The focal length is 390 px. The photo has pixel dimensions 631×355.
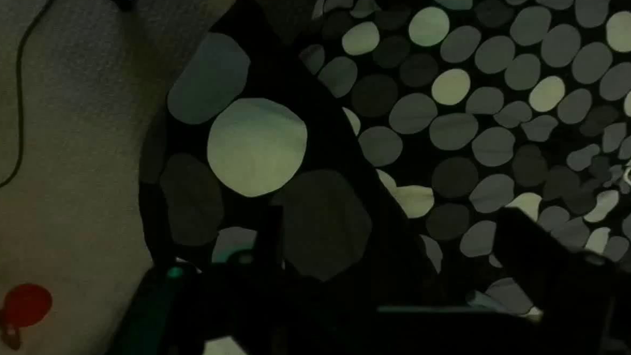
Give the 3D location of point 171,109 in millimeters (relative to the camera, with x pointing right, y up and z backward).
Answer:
(-164, 77, -447)

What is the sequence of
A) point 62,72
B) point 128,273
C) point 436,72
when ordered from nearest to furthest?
point 436,72, point 62,72, point 128,273

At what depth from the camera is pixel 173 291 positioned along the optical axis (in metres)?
0.098

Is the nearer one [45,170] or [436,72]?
[436,72]

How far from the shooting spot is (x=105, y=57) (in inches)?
36.89

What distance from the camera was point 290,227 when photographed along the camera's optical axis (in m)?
0.434

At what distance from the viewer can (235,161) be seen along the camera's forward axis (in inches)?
16.81

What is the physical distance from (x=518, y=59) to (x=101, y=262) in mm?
1140

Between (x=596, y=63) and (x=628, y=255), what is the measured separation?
0.297m

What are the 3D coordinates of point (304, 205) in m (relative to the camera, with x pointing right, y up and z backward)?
(-0.012, -0.030, -0.427)

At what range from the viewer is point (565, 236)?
20.81 inches

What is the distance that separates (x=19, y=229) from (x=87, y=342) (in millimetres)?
421

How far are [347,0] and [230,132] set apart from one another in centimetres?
19.5

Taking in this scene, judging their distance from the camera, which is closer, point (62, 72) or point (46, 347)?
point (62, 72)

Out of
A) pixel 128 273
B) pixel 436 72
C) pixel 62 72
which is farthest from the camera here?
pixel 128 273

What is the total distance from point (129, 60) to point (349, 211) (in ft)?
2.579

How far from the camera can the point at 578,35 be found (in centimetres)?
43.8

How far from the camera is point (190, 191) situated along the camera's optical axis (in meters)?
0.459

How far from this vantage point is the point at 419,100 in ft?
1.452

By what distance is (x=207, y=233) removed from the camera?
0.466 metres

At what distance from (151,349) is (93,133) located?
1.059m

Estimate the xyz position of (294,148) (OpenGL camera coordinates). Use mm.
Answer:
(-23, 31, -420)

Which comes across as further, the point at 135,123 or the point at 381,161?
the point at 135,123
